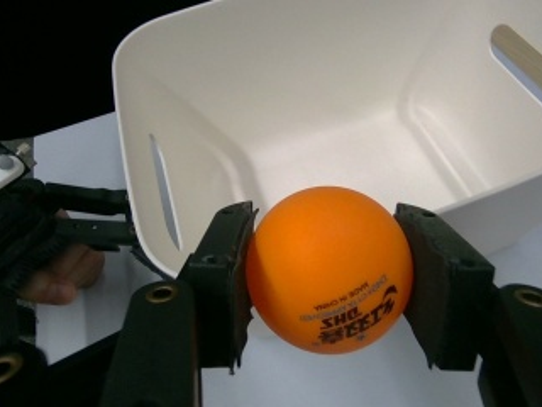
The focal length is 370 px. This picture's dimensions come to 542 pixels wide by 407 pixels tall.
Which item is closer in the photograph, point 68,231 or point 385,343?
point 68,231

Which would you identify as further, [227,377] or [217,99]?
[217,99]

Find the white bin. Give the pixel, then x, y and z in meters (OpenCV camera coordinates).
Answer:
[336,109], at (0.060, -0.087, 0.337)

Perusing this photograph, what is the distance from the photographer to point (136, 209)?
15.9 cm

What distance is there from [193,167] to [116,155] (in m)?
0.116

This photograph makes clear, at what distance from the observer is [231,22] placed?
9.57 inches

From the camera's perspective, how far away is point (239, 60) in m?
0.268

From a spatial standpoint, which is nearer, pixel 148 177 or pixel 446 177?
pixel 148 177

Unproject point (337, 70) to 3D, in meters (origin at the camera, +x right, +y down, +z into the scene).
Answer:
(0.056, -0.110, 0.303)

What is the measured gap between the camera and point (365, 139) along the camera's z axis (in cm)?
34.2

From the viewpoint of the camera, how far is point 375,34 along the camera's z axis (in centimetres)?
28.7

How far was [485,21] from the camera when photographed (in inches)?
10.16

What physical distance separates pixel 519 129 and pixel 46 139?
0.431 meters

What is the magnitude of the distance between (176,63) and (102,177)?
6.29 inches

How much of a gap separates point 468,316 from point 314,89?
27.0cm

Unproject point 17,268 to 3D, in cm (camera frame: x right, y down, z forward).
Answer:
(-14.5, 3.7, 21.6)

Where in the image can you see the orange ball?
(329, 268)

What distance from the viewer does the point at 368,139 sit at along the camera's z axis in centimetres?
34.2

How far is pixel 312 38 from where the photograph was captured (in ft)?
0.893
